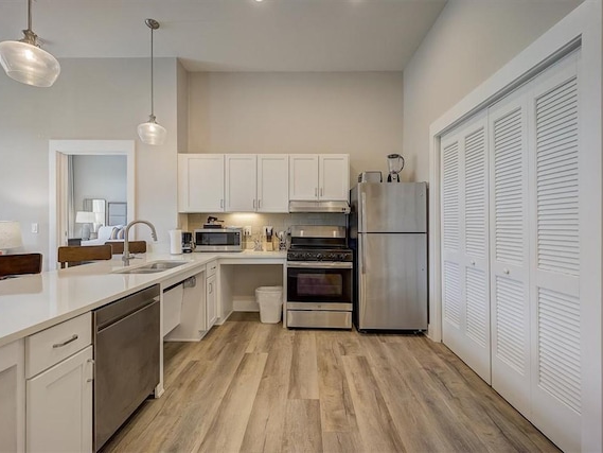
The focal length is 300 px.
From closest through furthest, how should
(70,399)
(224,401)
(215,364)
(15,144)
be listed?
(70,399) < (224,401) < (215,364) < (15,144)

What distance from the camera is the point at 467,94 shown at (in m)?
2.40

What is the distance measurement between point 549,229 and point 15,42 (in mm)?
2997

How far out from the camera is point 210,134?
4.02 m

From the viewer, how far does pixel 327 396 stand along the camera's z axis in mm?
2037

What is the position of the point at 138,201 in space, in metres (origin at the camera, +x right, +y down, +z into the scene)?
(-2.05, -0.32, 3.64)

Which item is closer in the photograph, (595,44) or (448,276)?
(595,44)

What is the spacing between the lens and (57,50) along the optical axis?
11.1 feet

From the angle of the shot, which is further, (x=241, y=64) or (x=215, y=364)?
(x=241, y=64)

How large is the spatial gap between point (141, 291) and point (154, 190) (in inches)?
90.3

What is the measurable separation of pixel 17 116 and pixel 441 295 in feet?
17.6

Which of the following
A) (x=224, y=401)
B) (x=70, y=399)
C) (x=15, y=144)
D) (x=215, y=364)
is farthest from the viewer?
(x=15, y=144)

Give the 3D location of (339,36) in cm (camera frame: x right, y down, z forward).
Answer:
(41, -206, 323)

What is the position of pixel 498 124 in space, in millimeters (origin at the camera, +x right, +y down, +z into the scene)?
(1364, -707, 2105)

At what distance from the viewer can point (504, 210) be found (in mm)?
2026

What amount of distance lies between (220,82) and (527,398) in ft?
14.6

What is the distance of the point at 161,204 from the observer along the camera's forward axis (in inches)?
144

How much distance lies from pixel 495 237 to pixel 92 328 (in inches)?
98.1

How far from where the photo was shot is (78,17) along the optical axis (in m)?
2.87

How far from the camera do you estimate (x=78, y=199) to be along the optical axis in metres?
5.46

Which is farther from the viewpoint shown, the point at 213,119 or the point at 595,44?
the point at 213,119

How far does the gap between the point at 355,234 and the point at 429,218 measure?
80cm

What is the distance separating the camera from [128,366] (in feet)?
5.25
